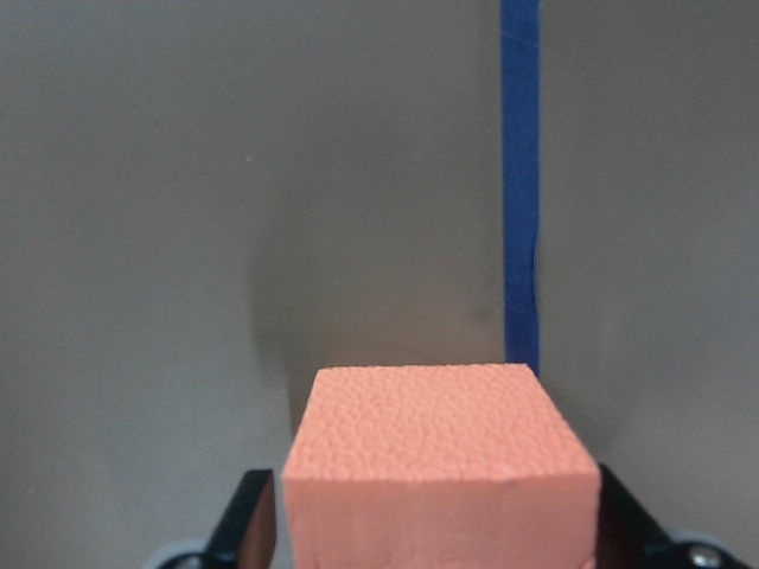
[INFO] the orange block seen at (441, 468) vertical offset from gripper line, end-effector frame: Up by 2.9 cm
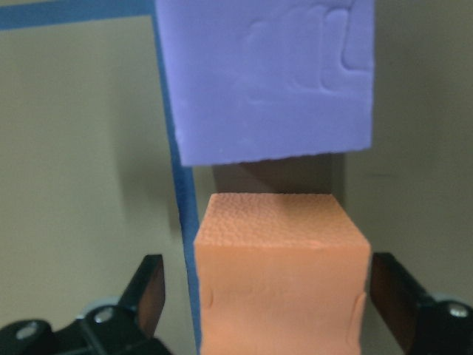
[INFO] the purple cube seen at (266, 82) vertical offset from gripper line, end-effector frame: Up by 7.6 cm
